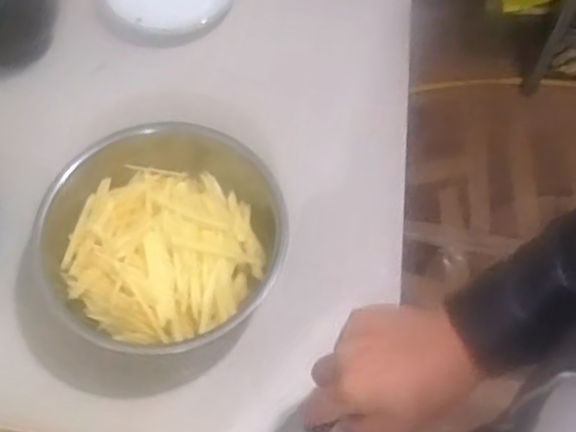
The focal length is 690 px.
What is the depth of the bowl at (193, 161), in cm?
70.0
